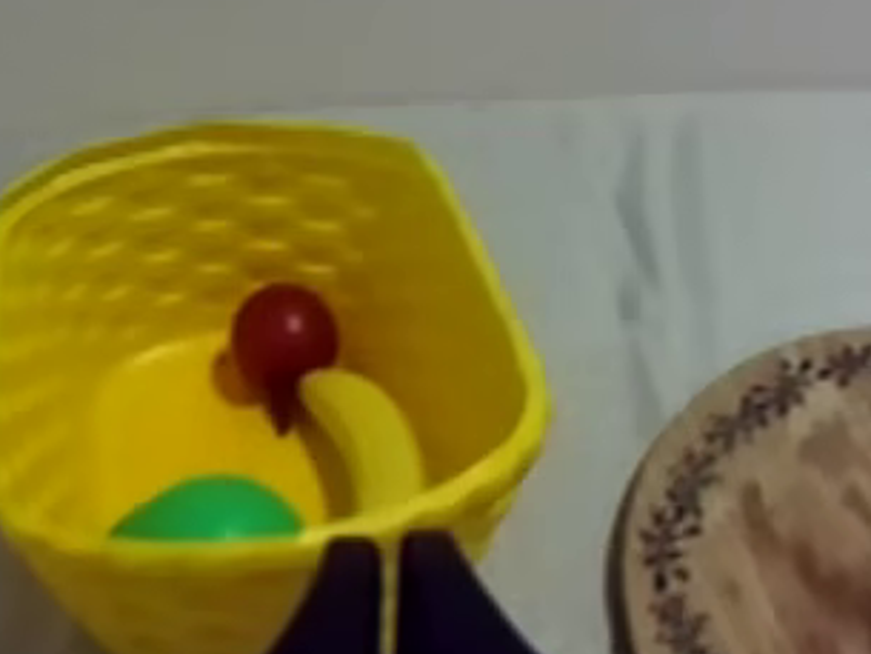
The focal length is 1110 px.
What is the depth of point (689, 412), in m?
0.50
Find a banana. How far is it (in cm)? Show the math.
Pixel: (364, 444)
Edges: (336, 449), (404, 420)
Apparent span = √((404 - 336)² + (449 - 420)²) = 74 px
Real span ≈ 3.2 cm
Depth = focal length × real span / apparent span = 1110 × 3.2 / 74 = 48.0 cm
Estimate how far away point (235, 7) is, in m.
0.69
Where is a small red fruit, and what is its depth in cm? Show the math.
Pixel: (284, 329)
Edges: (255, 394), (310, 288)
Apparent span = √((310 - 255)² + (394 - 288)²) = 119 px
Real span ≈ 5.6 cm
Depth = focal length × real span / apparent span = 1110 × 5.6 / 119 = 52.2 cm
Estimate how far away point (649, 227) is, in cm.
62.3
